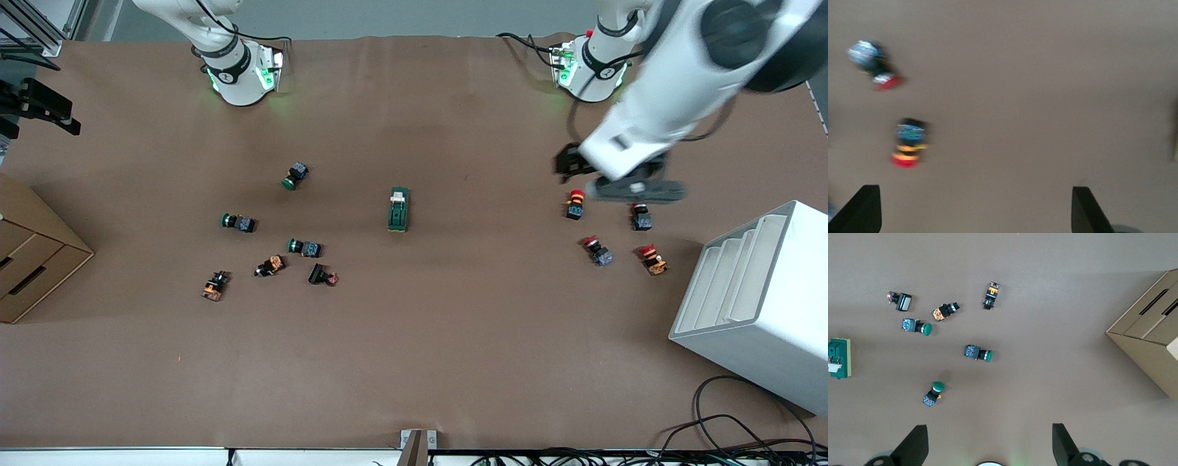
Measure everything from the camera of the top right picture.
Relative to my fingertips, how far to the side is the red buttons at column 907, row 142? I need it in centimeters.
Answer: 13.1 to the left
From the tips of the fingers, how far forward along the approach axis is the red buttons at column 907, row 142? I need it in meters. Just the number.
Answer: 0.348
